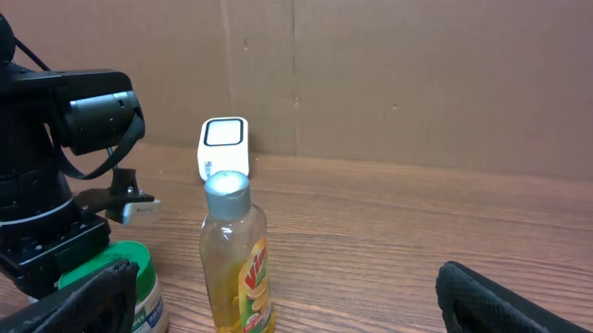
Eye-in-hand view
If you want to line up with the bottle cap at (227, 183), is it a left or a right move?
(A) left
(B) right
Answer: A
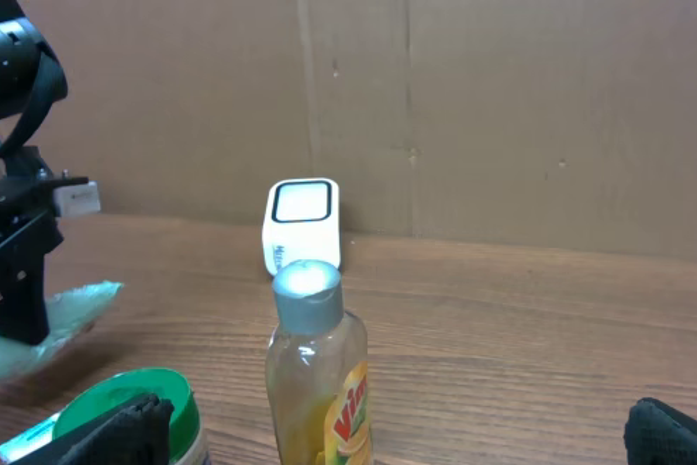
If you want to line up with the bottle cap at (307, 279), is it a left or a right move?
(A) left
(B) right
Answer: A
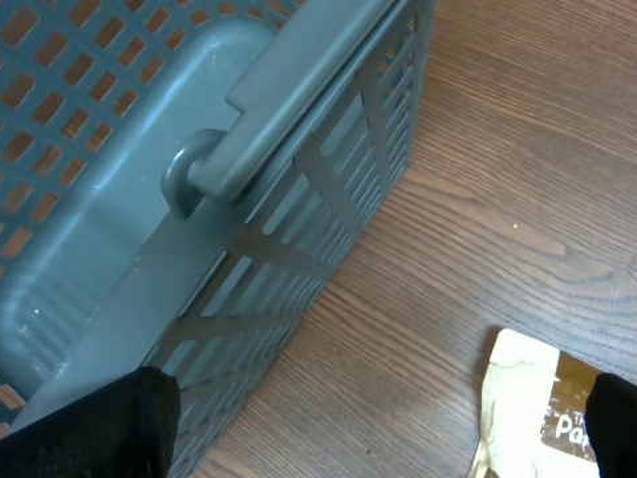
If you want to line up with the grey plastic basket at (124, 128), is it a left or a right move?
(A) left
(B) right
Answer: A
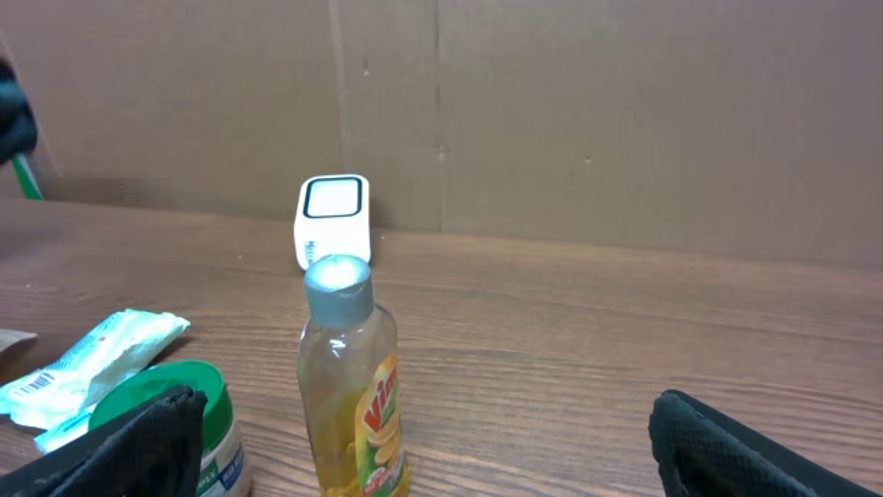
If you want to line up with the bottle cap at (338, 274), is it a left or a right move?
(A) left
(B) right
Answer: A
